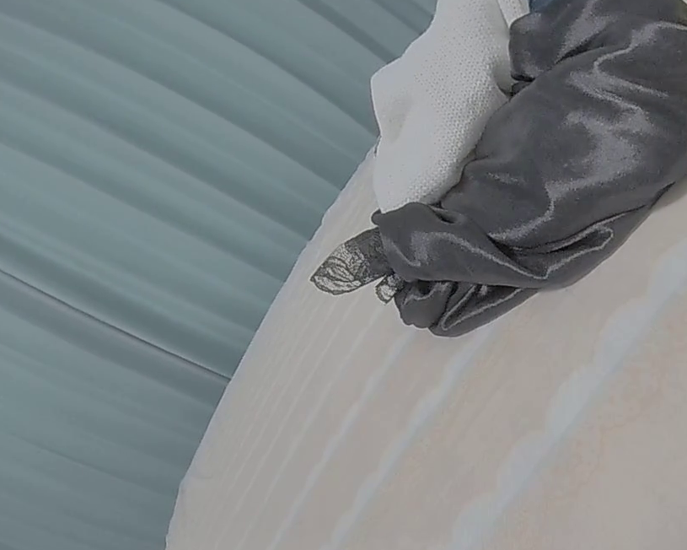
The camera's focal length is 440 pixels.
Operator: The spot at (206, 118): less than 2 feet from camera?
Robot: no
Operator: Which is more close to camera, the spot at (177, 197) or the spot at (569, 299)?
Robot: spot at (569, 299)
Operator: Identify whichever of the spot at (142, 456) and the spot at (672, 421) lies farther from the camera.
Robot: spot at (142, 456)
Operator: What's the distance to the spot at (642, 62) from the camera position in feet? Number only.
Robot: 0.4
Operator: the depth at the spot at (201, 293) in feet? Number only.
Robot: 5.2
